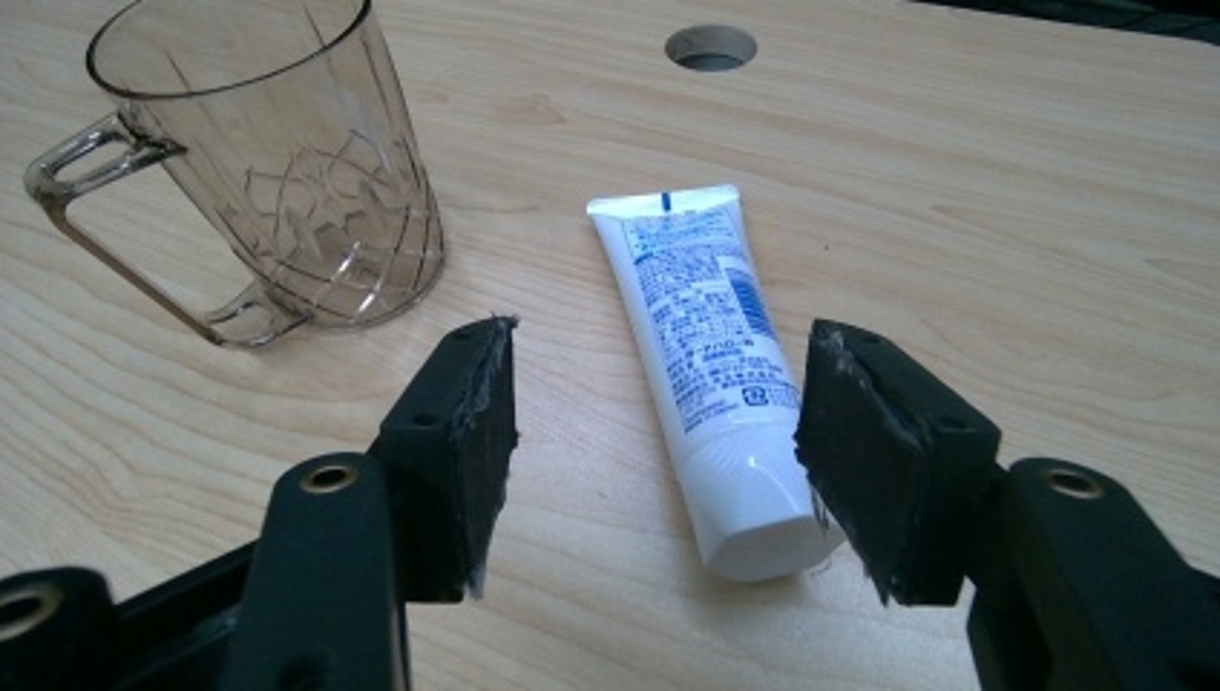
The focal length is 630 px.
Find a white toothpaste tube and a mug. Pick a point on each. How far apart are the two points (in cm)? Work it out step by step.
White toothpaste tube: at (726, 395), depth ≈ 16.4 cm
Mug: at (251, 87), depth ≈ 15.3 cm
Gap across the image ≈ 14.1 cm
Depth gap = 16.4 - 15.3 = 1.1 cm
Straight-line distance = sqrt(gap across the image^2 + depth gap^2) = sqrt(14.1^2 + 1.1^2) = 14.1 cm
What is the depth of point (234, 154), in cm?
16.6
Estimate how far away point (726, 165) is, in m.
0.279
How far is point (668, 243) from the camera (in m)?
0.218
